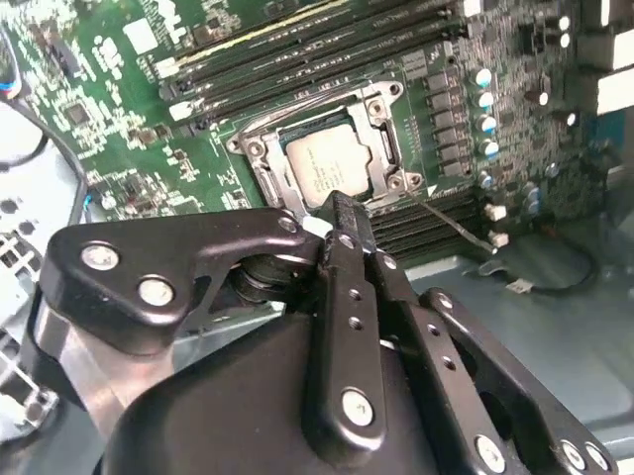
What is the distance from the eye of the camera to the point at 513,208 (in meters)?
0.255

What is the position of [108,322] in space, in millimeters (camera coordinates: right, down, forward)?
(-35, 15, 65)

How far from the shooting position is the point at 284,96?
21.3 cm

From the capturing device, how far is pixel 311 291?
107 millimetres

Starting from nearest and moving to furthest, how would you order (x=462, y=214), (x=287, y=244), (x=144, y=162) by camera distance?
(x=287, y=244)
(x=144, y=162)
(x=462, y=214)

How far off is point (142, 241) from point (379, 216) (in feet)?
0.627

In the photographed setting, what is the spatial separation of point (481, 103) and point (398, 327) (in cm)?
16.4

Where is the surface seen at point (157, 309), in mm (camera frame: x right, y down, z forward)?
(-27, 13, 66)

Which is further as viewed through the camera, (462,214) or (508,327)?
(462,214)

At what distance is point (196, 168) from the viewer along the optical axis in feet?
0.768

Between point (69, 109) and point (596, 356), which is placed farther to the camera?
point (69, 109)

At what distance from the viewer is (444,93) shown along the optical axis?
0.690ft

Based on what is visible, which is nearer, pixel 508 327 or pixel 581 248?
pixel 508 327

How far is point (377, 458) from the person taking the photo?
0.063 m

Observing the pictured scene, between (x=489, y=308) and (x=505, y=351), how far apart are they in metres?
0.135

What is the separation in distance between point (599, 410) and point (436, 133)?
15.3cm

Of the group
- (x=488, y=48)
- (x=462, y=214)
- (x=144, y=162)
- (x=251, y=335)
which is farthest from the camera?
(x=462, y=214)

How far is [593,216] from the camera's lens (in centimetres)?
25.5

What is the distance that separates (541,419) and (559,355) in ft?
0.414

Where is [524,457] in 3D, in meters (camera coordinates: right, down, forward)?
(0.045, 0.048, 0.083)

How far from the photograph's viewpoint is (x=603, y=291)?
0.210 m

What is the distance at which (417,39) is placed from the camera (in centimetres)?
20.0

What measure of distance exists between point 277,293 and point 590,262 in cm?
20.3
